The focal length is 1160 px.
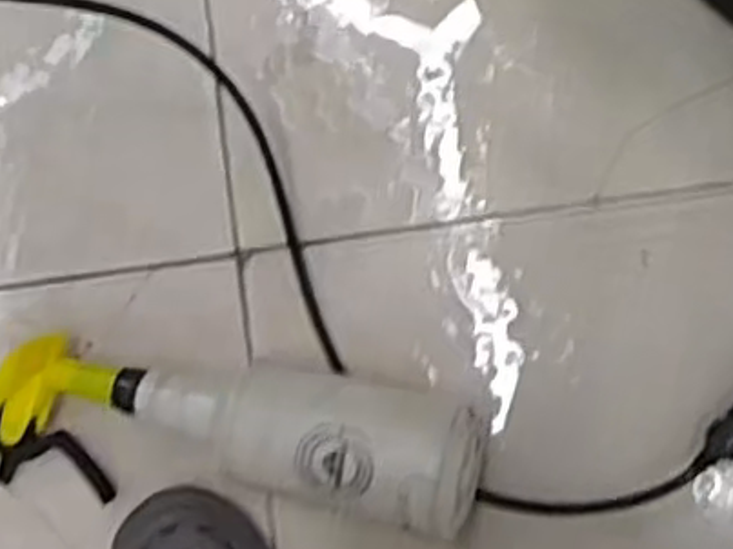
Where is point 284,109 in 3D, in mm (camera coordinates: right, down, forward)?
(-57, -115, 816)

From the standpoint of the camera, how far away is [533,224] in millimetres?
788

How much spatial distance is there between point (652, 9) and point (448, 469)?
12.83 inches

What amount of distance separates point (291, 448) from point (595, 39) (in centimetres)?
33.5

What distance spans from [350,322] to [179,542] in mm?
184

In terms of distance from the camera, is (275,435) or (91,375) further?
(91,375)

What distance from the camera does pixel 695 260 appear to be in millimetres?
751

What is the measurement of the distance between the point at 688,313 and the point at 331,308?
9.46 inches

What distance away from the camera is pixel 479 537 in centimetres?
78.8

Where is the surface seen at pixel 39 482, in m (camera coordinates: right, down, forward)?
(-0.235, 0.150, 0.854)

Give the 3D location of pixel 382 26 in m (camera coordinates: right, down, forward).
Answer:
(0.012, -0.174, 0.809)

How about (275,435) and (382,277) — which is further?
(382,277)

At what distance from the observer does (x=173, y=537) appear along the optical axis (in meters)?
0.78

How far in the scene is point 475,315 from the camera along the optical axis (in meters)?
0.79

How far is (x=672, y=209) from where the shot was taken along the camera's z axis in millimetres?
759

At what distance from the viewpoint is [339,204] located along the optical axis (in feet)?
2.65

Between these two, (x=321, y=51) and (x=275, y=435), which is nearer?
(x=275, y=435)

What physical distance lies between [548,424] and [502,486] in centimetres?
5.2

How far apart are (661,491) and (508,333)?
144mm

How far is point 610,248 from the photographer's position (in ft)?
2.53

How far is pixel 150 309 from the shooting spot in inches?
32.65
